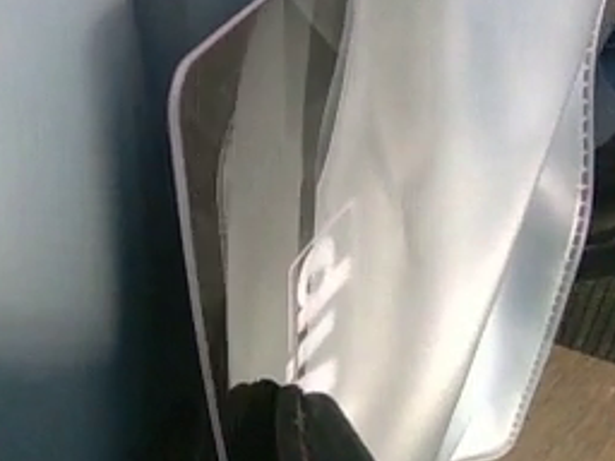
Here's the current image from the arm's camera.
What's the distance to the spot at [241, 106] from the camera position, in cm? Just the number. 8.0
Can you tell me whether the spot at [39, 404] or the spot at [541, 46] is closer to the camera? spot at [39, 404]
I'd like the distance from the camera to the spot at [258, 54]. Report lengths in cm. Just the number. 7.9
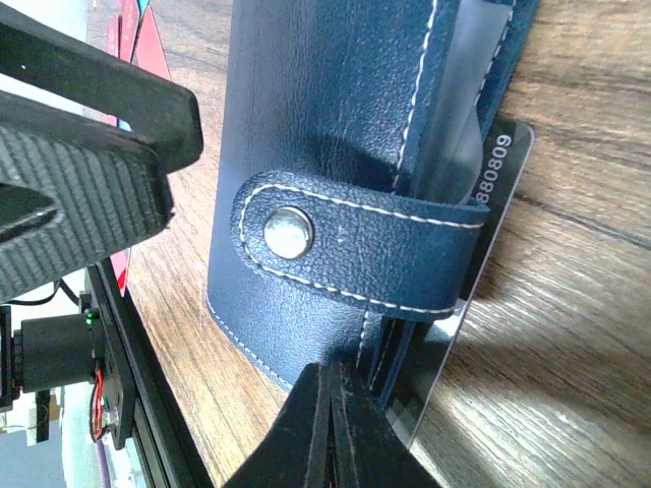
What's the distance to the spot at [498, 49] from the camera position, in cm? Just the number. 6.8
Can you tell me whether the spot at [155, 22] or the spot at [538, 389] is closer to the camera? spot at [538, 389]
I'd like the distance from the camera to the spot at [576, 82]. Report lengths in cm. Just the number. 6.5
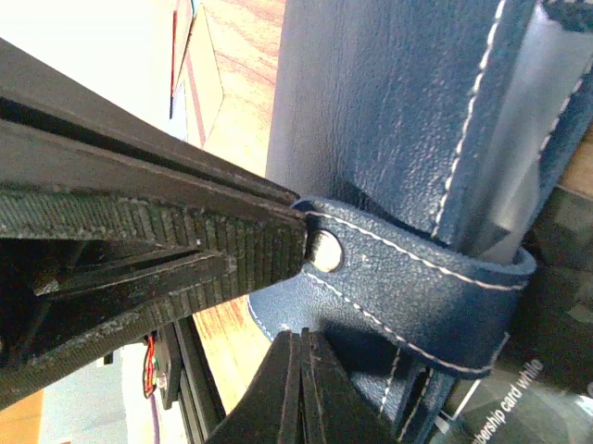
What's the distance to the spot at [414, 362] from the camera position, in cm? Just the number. 6.9
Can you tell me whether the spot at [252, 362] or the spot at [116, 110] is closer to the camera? spot at [116, 110]
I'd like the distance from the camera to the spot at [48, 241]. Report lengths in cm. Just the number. 8.6
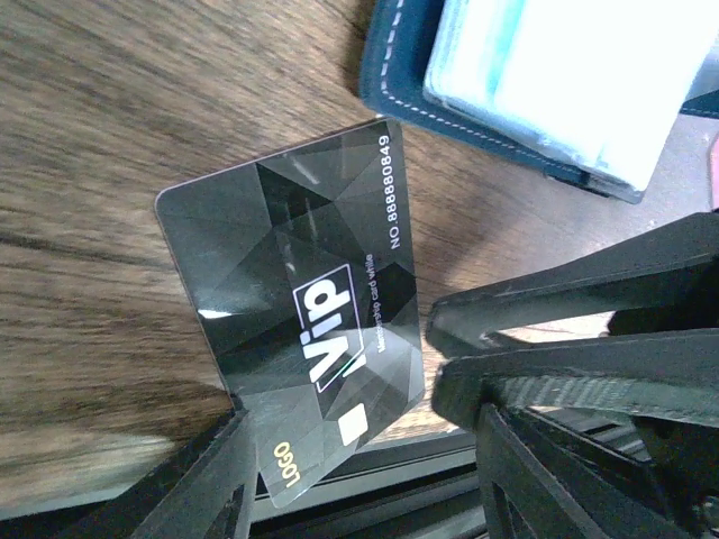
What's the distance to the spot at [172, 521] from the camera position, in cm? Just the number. 5.9
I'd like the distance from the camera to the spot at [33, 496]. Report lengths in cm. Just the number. 7.3
